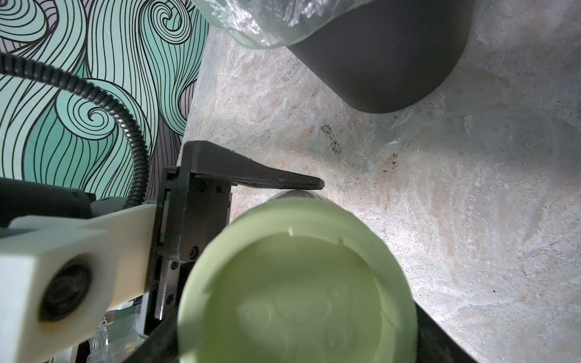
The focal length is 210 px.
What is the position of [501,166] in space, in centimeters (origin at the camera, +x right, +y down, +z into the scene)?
(22.6, -1.5, 21.7)

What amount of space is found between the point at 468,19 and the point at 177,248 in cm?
33.6

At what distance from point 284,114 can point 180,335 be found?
0.36 meters

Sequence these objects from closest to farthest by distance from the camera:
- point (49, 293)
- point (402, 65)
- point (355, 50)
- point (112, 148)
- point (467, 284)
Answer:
point (49, 293), point (355, 50), point (402, 65), point (467, 284), point (112, 148)

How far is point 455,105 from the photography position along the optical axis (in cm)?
24.4

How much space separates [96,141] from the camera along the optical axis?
0.52m

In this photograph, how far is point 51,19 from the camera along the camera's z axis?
43.1cm

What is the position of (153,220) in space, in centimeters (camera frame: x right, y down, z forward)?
(-8.4, 2.2, 13.0)

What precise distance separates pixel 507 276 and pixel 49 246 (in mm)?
337

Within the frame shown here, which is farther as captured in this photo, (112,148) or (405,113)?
(112,148)

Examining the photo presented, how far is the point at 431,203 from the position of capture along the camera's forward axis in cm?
24.9

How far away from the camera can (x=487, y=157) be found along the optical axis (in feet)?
0.73

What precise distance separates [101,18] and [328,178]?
0.62 metres

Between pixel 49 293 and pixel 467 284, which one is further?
pixel 467 284

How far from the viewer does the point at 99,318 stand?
89 millimetres

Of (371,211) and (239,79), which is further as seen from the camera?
(239,79)

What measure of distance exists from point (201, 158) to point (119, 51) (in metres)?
0.60

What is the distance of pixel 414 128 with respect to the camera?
26.7 centimetres

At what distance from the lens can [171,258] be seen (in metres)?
0.13

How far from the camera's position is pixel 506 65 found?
22.1cm

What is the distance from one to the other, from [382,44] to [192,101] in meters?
0.57

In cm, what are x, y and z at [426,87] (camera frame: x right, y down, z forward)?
(16.3, -10.5, 24.4)

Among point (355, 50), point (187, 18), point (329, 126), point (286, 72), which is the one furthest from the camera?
point (187, 18)
